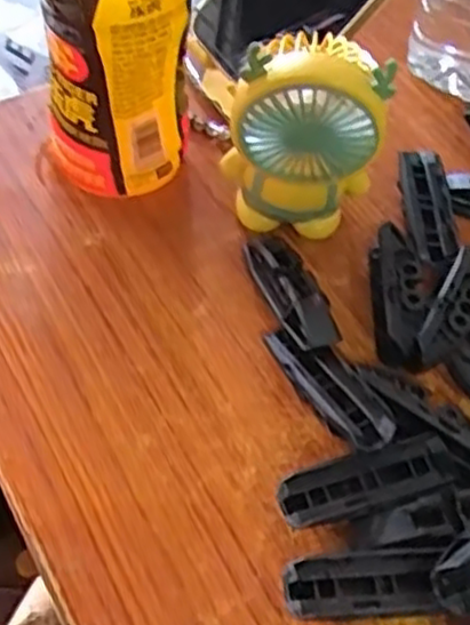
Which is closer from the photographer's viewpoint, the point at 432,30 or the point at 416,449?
the point at 416,449

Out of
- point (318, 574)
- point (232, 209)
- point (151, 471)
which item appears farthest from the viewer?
point (232, 209)

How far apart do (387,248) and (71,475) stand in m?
0.177

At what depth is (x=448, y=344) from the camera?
1.214 ft

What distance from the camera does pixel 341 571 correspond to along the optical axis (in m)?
0.310

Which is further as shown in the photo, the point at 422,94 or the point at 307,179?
the point at 422,94

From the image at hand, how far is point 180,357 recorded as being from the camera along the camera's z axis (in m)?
0.369

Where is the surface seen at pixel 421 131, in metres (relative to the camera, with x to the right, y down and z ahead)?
(0.107, -0.103, 0.462)

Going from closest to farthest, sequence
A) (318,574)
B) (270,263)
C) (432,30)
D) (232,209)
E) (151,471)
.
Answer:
(318,574) → (151,471) → (270,263) → (232,209) → (432,30)

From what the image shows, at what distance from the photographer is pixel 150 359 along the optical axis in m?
0.367

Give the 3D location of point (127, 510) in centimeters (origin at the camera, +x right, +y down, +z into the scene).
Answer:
(-4.3, 7.9, 33.4)

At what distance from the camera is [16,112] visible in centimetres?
44.5

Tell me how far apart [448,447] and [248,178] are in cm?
15.1

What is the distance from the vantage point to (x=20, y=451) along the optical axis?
342 mm

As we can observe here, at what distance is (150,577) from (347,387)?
0.108 m

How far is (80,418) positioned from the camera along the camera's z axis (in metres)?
0.348

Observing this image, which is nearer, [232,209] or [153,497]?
[153,497]

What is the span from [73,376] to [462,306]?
0.586 feet

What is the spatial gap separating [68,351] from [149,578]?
4.12 inches

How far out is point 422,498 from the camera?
323 mm

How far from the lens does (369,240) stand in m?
0.417

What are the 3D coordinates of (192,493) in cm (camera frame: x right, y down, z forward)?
(-1.7, 7.3, 33.8)

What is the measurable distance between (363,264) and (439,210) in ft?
0.156
